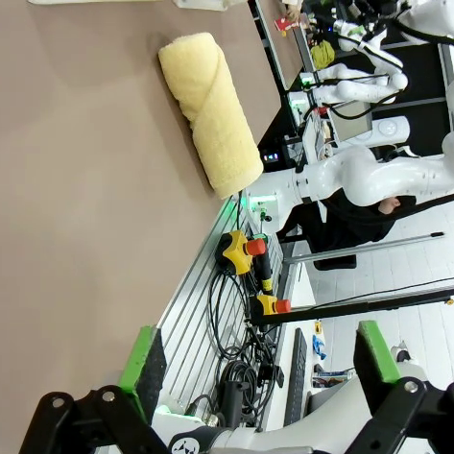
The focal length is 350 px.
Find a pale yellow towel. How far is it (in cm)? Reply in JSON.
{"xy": [210, 109], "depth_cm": 41.0}
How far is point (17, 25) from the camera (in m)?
0.193
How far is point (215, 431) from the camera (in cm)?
38.0
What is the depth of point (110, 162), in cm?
30.0
